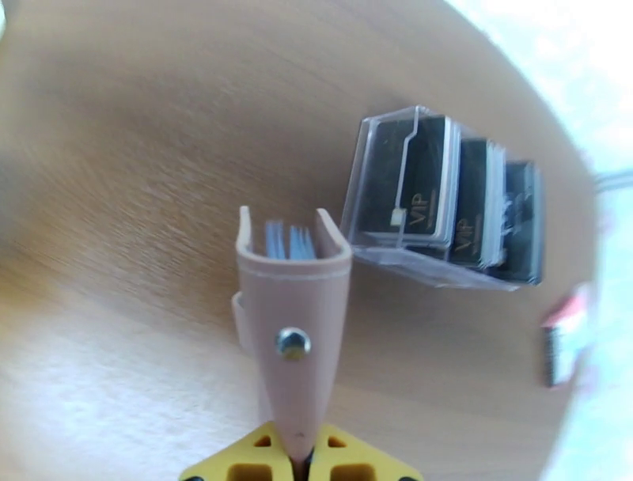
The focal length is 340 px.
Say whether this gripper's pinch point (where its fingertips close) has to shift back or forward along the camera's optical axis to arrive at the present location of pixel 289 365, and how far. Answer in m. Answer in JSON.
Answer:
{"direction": "back", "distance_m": 0.032}

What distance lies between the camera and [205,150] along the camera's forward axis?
19.2 cm

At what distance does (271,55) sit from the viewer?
0.692 ft

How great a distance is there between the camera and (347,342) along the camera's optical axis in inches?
8.82

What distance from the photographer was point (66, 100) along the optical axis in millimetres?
154

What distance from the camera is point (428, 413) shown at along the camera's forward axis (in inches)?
9.93

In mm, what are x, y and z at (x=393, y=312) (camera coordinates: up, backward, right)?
(-38, -240, 61)

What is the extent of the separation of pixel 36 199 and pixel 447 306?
1.040 feet

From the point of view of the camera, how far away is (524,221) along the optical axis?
0.668ft

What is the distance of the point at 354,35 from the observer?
0.241m

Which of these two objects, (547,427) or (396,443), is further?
(547,427)

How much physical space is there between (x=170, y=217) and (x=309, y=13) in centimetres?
21.0

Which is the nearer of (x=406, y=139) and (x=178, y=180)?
(x=178, y=180)

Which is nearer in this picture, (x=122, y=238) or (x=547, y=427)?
(x=122, y=238)

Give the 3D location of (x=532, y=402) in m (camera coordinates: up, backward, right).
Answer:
(-0.182, -0.326, 0.287)

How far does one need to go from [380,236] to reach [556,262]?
320mm

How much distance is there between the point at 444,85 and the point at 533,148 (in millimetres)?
180

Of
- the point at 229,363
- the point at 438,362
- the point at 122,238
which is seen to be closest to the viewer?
the point at 122,238

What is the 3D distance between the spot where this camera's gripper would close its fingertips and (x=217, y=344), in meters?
0.117

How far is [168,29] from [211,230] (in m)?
0.160

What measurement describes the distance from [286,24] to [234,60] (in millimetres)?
63

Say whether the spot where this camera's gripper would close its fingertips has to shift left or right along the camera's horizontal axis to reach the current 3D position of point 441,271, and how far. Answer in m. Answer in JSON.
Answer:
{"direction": "right", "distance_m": 0.090}

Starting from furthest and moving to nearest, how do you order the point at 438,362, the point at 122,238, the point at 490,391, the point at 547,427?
the point at 547,427
the point at 490,391
the point at 438,362
the point at 122,238

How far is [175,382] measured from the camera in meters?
0.179

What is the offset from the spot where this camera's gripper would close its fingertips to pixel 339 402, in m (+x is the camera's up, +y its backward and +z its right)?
(-0.050, -0.130, 0.018)

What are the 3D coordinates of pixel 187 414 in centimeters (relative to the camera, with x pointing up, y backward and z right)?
(-9.5, -18.0, -7.7)

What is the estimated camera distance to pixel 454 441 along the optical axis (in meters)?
0.266
